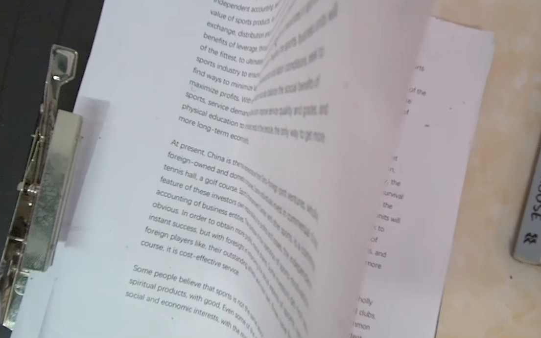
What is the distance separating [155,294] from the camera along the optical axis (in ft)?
0.58

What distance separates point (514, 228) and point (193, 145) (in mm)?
194

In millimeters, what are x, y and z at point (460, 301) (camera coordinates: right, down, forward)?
(113, 73, 180)

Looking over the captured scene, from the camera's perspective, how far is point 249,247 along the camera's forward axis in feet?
0.56

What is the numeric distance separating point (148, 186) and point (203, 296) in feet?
0.21

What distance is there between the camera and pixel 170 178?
7.14 inches

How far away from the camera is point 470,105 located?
18.9 cm

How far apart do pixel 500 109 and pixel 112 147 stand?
224 millimetres

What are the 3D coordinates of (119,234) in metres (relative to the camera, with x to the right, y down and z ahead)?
(-0.079, 0.033, 0.181)

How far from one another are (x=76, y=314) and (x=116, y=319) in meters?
0.02

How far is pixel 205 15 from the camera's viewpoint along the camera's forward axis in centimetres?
18.9

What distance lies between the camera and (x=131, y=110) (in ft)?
0.60

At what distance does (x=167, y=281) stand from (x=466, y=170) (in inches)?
7.12

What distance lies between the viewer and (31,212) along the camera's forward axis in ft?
0.59

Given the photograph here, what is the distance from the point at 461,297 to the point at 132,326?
0.18 meters

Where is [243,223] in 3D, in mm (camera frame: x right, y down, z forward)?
(-14, 28, 177)

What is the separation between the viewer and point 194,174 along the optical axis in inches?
7.15

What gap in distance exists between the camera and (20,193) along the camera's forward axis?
0.17 m
